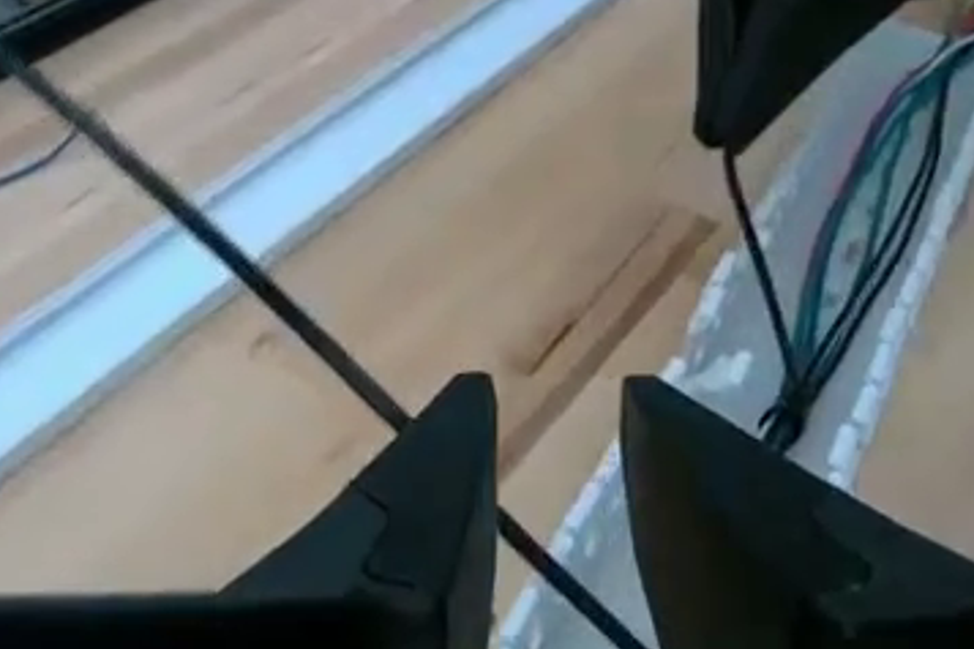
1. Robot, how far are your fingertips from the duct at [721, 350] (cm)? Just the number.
19
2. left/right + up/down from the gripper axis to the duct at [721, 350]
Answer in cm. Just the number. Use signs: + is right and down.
(7, 7)
